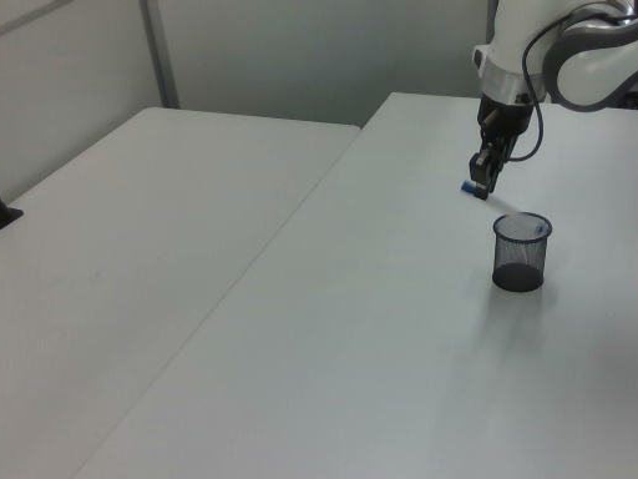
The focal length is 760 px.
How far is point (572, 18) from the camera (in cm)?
93.4
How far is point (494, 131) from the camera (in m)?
1.073
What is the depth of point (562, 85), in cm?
89.7
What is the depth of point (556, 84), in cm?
90.3
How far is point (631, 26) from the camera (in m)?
0.856
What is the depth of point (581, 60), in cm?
87.3
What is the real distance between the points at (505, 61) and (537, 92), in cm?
6.8
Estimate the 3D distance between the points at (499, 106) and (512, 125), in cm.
3.3
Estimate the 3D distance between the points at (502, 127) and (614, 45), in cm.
22.6
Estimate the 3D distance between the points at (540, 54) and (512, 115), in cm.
9.4
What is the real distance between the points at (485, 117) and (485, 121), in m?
0.005
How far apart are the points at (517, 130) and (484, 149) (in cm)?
5.4
